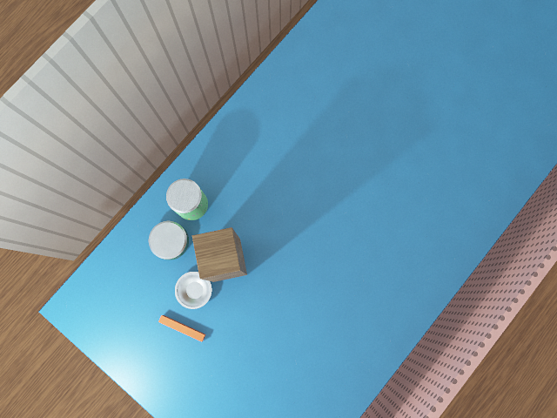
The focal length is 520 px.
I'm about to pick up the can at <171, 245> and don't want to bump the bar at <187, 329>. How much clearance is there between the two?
roughly 121 mm
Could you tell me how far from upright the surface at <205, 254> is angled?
roughly 90°
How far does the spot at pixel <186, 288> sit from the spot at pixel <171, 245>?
roughly 104 mm
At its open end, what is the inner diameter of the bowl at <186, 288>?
roughly 72 mm
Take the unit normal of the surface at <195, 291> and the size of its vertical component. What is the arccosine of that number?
roughly 0°
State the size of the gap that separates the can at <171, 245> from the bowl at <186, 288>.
roughly 41 mm
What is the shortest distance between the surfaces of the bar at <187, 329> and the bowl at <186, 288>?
roughly 37 mm
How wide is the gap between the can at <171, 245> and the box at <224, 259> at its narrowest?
roughly 41 mm
